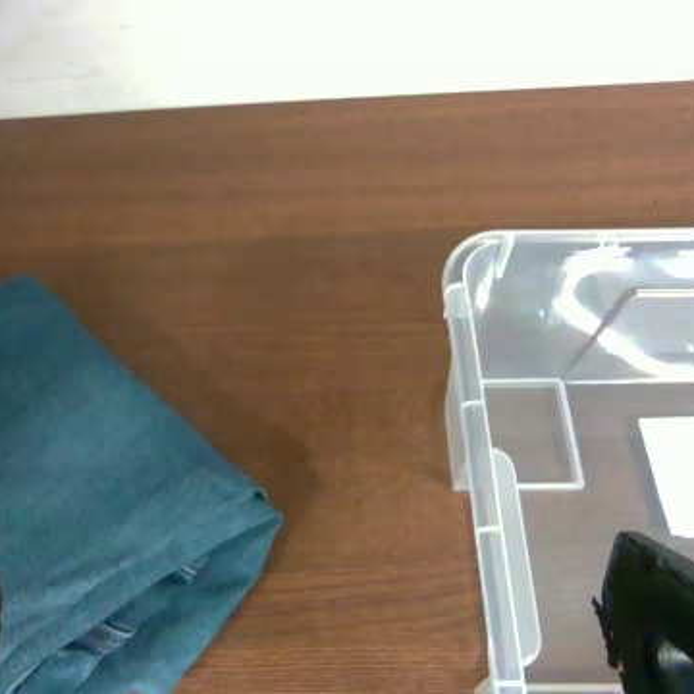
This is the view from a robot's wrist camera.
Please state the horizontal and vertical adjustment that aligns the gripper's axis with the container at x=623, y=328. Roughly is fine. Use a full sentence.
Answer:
To line the gripper up with the container at x=623, y=328 in its own frame, it should move 18cm right and 7cm down.
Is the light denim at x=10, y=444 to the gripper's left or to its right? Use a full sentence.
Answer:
In this image, the light denim at x=10, y=444 sits on the gripper's left.
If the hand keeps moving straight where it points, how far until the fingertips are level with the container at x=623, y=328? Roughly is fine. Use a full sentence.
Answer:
The forward distance from the fingertips along the gripper's axis to the container is 24cm.
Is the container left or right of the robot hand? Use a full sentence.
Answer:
From the hand's current position, the container is to the right.
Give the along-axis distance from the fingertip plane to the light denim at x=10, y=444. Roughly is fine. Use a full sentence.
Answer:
Looking down the gripper's axis, the fingertips are behind the light denim at x=10, y=444 by 21cm.
